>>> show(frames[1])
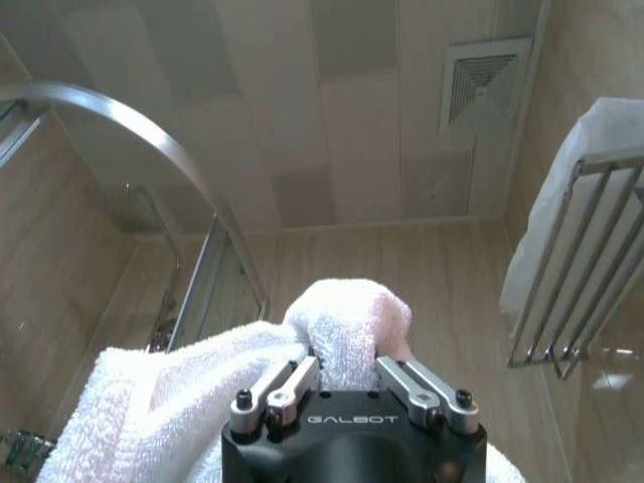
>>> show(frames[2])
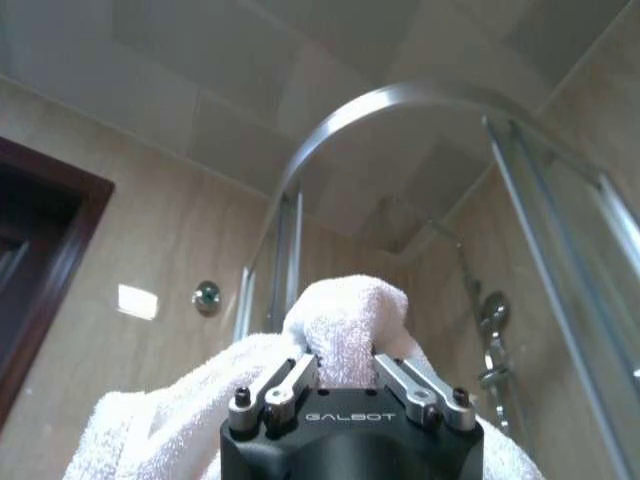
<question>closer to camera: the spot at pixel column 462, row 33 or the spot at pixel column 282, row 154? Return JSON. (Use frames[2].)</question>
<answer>{"value": "spot at pixel column 462, row 33"}</answer>
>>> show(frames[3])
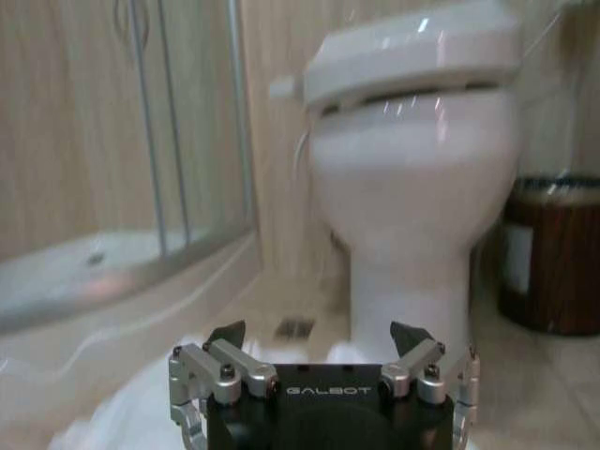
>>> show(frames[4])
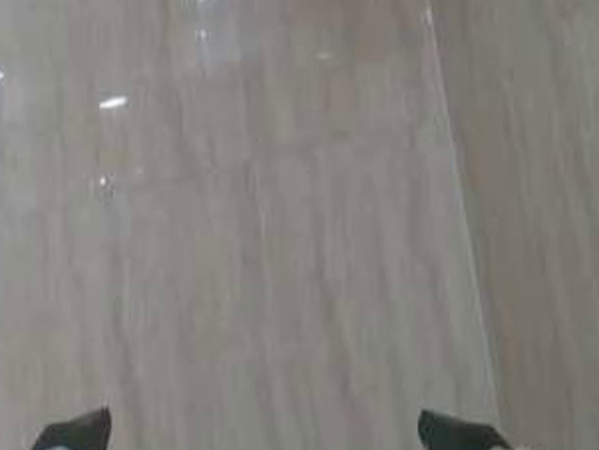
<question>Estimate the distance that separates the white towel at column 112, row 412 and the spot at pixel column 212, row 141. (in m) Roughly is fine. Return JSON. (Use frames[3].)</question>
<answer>{"value_m": 0.9}</answer>
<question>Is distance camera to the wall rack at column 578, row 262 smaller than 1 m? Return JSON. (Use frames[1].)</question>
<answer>{"value": true}</answer>
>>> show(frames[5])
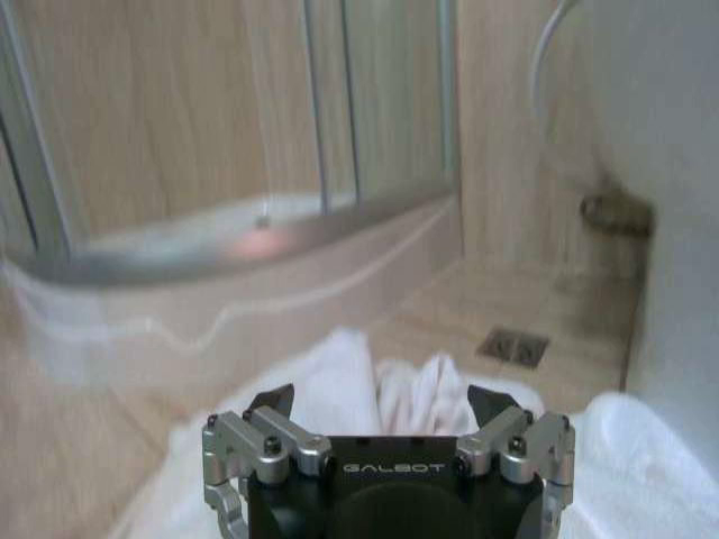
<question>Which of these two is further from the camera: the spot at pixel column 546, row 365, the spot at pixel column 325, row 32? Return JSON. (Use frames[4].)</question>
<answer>{"value": "spot at pixel column 325, row 32"}</answer>
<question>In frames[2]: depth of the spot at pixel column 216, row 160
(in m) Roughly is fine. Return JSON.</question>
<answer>{"value_m": 1.5}</answer>
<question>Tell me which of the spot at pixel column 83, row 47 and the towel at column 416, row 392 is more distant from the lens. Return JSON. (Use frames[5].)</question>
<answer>{"value": "spot at pixel column 83, row 47"}</answer>
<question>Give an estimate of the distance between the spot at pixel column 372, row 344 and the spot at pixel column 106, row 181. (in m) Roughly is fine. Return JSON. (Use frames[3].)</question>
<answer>{"value_m": 1.4}</answer>
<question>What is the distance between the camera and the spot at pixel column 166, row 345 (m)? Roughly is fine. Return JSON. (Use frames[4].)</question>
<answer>{"value_m": 1.2}</answer>
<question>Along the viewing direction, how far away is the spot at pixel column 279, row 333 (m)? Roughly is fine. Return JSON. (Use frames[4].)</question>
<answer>{"value_m": 1.3}</answer>
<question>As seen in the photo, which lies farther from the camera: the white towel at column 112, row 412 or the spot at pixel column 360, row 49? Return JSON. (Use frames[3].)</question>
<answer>{"value": "white towel at column 112, row 412"}</answer>
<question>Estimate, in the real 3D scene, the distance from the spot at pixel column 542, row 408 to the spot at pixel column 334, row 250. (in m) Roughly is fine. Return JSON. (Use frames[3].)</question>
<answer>{"value_m": 0.7}</answer>
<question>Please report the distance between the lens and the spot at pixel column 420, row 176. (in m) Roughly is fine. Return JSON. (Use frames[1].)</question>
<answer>{"value_m": 1.5}</answer>
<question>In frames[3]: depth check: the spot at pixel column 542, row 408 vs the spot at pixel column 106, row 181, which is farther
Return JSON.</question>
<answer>{"value": "spot at pixel column 106, row 181"}</answer>
